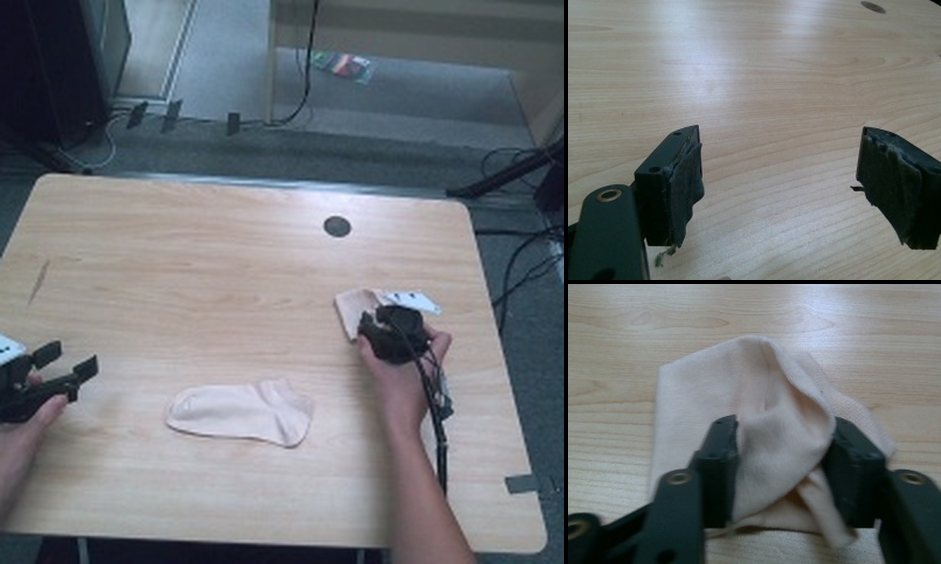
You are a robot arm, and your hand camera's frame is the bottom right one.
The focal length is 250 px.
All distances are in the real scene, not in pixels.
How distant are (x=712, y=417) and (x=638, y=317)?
4.65 inches

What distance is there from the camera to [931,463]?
0.353 ft

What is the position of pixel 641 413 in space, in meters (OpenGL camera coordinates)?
(-0.057, 0.006, -0.128)

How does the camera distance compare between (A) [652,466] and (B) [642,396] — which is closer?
(A) [652,466]

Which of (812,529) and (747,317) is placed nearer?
(812,529)

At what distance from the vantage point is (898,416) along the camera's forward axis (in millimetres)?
121

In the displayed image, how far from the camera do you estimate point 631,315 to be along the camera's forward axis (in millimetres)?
172

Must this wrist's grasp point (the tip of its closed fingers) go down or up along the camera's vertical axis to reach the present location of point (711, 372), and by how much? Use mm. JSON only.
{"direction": "up", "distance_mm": 27}

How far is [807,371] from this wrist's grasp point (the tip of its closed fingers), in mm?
34

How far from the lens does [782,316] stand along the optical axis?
16.5 cm

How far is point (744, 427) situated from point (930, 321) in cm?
15.1

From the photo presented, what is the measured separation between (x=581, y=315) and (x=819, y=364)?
16.3 centimetres

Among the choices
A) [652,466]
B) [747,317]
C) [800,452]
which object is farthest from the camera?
[747,317]

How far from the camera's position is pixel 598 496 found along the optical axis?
0.11m

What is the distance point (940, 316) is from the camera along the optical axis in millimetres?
159

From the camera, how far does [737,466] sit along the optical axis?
0.08 metres

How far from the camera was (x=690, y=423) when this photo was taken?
0.10 m

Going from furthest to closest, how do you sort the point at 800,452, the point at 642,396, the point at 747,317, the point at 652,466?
1. the point at 747,317
2. the point at 642,396
3. the point at 652,466
4. the point at 800,452

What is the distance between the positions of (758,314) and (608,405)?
0.11 meters

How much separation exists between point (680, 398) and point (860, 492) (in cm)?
7.2

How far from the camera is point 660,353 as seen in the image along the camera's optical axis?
0.494ft

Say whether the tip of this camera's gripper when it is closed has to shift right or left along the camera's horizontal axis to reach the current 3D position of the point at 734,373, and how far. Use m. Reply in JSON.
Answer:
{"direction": "left", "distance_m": 0.019}

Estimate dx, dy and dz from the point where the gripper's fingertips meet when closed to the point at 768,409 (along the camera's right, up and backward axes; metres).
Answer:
(-0.007, 0.011, 0.024)

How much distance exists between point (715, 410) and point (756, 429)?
23 millimetres

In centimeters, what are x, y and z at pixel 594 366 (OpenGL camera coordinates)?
(-9.3, 3.3, -14.7)

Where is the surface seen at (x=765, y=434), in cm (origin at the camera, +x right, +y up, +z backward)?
(0.4, -0.3, -8.1)

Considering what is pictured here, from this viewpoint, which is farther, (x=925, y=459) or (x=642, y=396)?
(x=642, y=396)
